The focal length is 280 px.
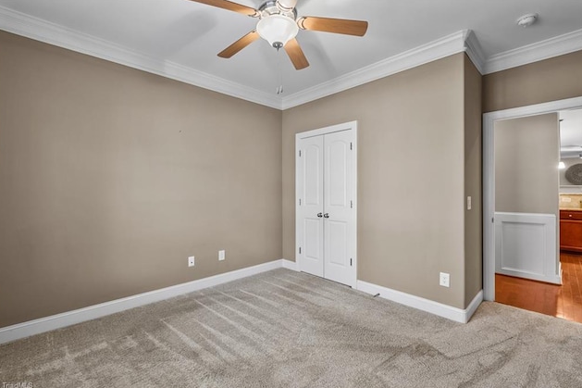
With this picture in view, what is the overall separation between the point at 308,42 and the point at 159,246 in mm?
2678

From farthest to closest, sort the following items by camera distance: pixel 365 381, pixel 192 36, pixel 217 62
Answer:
pixel 217 62 → pixel 192 36 → pixel 365 381

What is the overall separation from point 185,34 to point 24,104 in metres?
1.48

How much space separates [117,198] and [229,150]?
1.48 metres

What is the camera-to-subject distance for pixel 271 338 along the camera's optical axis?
2.36m

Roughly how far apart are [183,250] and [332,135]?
2.40 metres

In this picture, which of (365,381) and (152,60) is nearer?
(365,381)

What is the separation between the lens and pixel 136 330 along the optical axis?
8.13ft

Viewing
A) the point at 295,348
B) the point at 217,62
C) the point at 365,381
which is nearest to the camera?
the point at 365,381

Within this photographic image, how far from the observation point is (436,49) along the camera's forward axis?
278 cm

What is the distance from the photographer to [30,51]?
2.37m

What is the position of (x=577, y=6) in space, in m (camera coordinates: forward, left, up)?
(2.17, -2.22, 1.45)

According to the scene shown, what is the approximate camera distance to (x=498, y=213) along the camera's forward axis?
4.29m

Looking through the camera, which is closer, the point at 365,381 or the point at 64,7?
the point at 365,381

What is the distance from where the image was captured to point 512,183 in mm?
4170

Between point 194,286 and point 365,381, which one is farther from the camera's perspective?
point 194,286

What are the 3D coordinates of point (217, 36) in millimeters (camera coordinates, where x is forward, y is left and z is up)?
(2644, 693, 1489)

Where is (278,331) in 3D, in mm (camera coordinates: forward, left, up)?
(2466, 107, -1214)

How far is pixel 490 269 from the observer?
123 inches

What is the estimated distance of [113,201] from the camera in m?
2.80

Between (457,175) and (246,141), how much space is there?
2.65 m

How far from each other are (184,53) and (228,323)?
2.78m

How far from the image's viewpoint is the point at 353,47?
2.85 m
